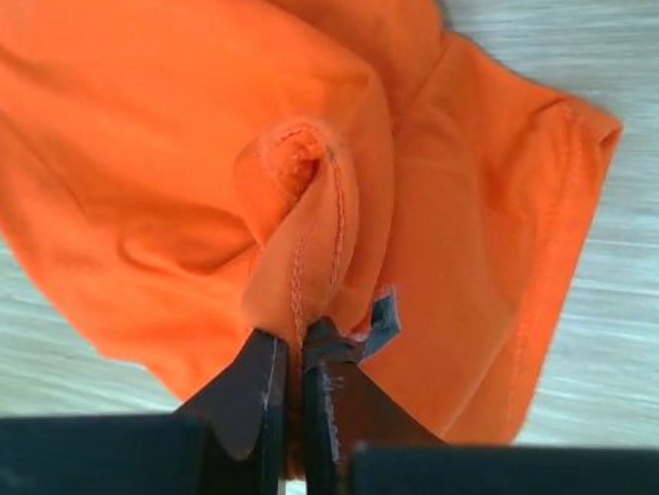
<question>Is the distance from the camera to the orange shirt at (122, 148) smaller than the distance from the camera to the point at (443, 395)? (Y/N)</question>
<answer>N</answer>
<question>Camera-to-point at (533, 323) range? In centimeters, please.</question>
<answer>approx. 27.1 cm</answer>
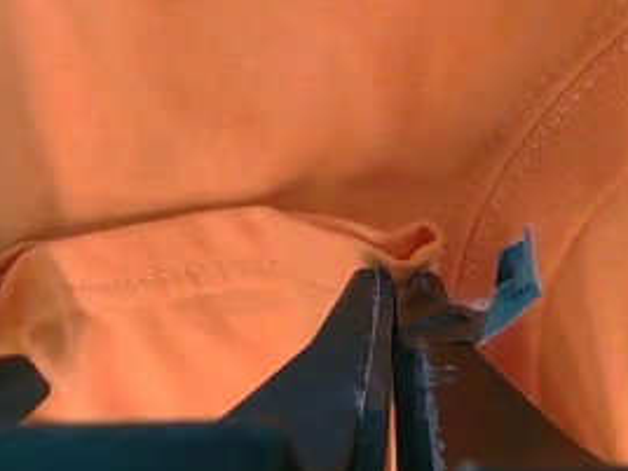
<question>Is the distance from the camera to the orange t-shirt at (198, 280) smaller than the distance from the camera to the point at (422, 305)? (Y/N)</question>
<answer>N</answer>
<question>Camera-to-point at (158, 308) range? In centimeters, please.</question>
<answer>approx. 21.3 cm</answer>
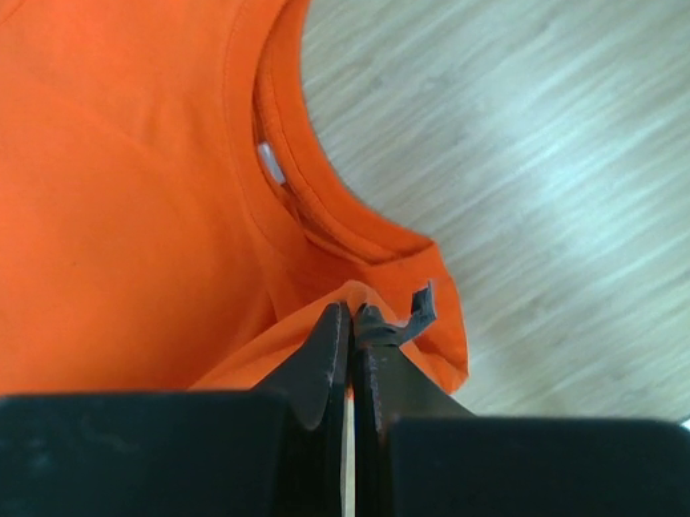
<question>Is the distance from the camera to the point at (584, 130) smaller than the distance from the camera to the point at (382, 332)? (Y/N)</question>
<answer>N</answer>
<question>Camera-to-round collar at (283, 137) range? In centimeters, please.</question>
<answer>approx. 30.3 cm</answer>
